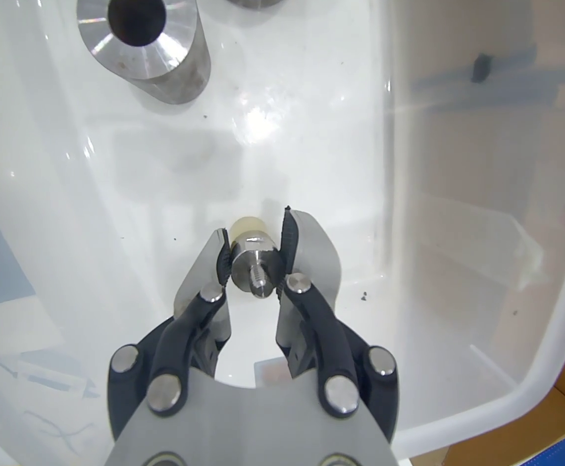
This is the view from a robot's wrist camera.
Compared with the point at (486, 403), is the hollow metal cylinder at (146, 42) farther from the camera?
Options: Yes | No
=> No
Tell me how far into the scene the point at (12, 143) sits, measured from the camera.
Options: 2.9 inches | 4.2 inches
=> 4.2 inches
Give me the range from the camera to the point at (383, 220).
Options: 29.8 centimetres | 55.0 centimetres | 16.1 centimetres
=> 16.1 centimetres
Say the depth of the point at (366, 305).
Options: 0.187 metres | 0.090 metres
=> 0.187 metres
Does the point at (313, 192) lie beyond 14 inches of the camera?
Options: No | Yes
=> No
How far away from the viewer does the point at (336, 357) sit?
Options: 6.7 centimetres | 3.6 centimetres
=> 6.7 centimetres
